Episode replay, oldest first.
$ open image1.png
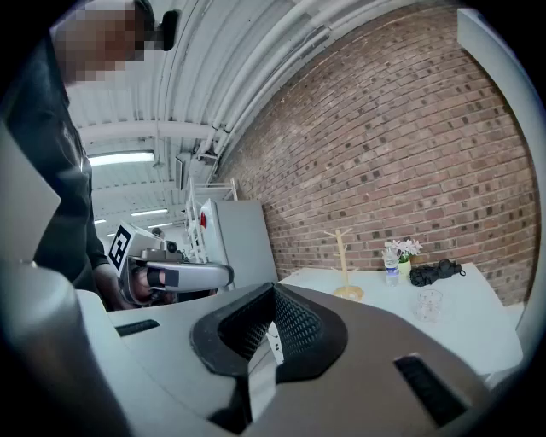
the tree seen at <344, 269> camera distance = 0.56 m
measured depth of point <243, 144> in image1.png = 1.68 m
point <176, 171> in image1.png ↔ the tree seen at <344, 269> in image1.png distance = 3.15 m
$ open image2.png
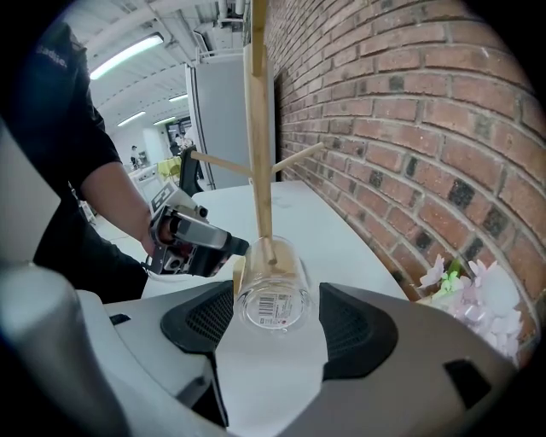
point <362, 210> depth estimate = 0.34 m
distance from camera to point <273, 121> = 0.77 m
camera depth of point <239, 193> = 0.60 m
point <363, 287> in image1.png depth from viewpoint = 0.56 m
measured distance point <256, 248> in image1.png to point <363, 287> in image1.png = 0.96 m
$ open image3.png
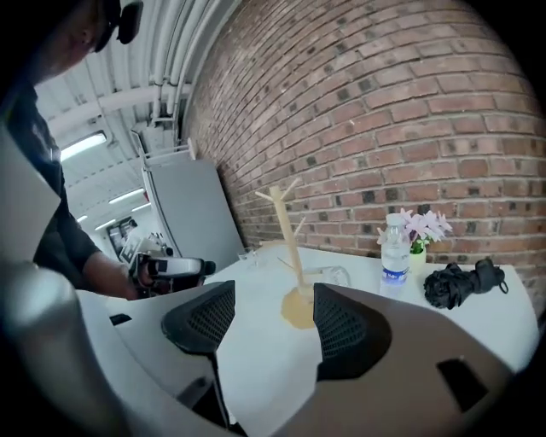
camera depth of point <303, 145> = 0.48 m
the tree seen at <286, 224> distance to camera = 0.28 m
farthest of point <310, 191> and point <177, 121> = point <177, 121>
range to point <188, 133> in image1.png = 1.47 m
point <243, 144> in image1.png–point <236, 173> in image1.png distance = 0.46 m
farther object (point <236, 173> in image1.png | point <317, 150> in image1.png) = point <236, 173> in image1.png
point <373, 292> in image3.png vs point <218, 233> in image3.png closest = point <373, 292> in image3.png
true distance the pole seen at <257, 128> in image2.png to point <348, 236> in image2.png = 0.38 m
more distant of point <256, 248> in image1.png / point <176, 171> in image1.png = point <176, 171> in image1.png
